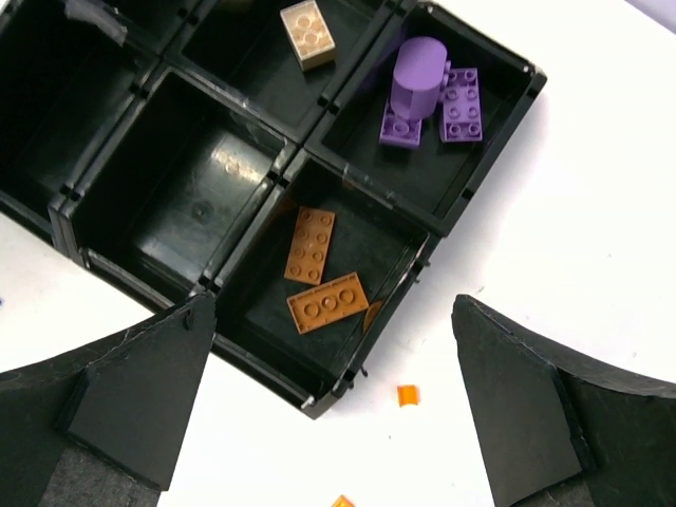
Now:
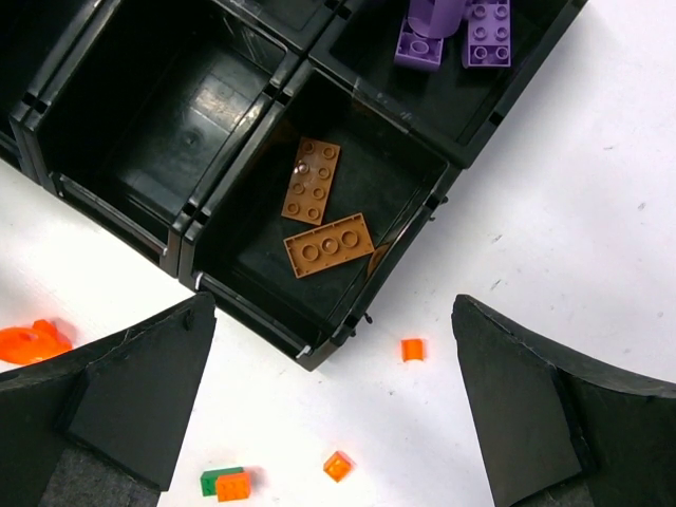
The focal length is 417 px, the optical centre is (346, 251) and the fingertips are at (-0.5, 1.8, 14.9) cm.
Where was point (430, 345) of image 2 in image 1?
[423, 390]
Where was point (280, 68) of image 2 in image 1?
[280, 154]
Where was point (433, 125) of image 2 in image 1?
[414, 199]
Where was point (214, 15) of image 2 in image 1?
[222, 109]
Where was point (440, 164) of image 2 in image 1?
[422, 232]
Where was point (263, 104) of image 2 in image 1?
[266, 186]
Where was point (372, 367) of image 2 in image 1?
[371, 413]
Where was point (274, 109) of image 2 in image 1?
[275, 191]
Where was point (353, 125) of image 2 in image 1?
[345, 195]
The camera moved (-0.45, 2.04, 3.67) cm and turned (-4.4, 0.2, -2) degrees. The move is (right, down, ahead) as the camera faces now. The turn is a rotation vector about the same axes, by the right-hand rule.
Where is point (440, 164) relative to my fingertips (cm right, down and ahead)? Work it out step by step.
Same point in image 1: (422, 232)
Lens distortion: small
Without the rotation = (422, 232) rotated by (4.4, -0.2, 2) degrees = (422, 202)
Parallax in y = 202 - 164 = 38 px
Pixels from centre = 202 - 251 = -49 px
Depth = (focal length * move down - pixels from centre * move ahead) / parallax = (417 * 2.04 - (-49) * 3.67) / 38 = (850.68 - (-179.83)) / 38 = 1030.51 / 38 = 27.1 cm
Right of the camera = (x - centre x) * depth / focal length = (440 - 346) * 27.1 / 417 = 6.1 cm
Down from the camera = (y - centre y) * depth / focal length = (164 - 251) * 27.1 / 417 = -5.7 cm
Offset = (right, down, depth) - fingertips = (6.1, -5.7, 27.1) - (-0.5, 1.8, 14.9) = (6.6, -7.5, 12.2) cm
If I closed now, would that point be between the fingertips? no
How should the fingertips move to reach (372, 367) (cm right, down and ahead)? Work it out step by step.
Same point in image 1: (371, 413)
Lens distortion: small, but the point shifts too little to triangulate reliably
Depth by eye ≈ 33.6 cm
Right of the camera = (x - centre x) * depth / focal length = (372 - 346) * 33.6 / 417 = 2.1 cm
Down from the camera = (y - centre y) * depth / focal length = (367 - 251) * 33.6 / 417 = 9.3 cm
Offset = (right, down, depth) - fingertips = (2.1, 9.3, 33.6) - (-0.5, 1.8, 14.9) = (2.6, 7.5, 18.7) cm
If I closed now, would that point be between the fingertips? no
